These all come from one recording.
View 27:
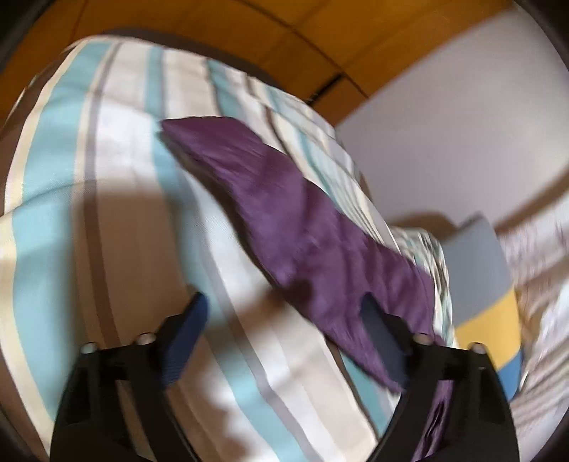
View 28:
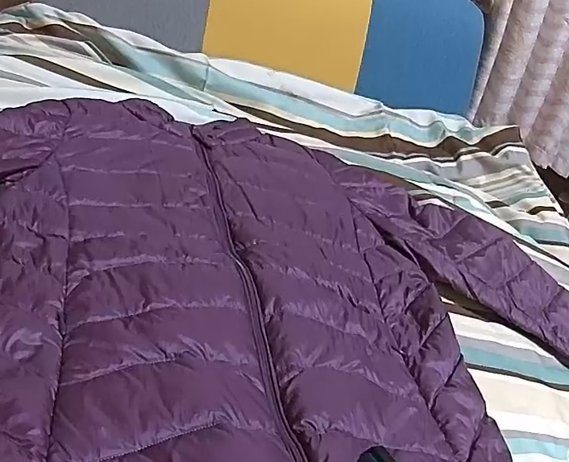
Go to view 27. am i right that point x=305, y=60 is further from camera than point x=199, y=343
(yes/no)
yes

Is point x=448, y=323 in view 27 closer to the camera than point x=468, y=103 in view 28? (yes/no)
yes

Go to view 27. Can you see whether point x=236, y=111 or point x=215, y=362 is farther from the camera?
point x=236, y=111

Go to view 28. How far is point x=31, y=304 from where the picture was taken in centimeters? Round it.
28 cm

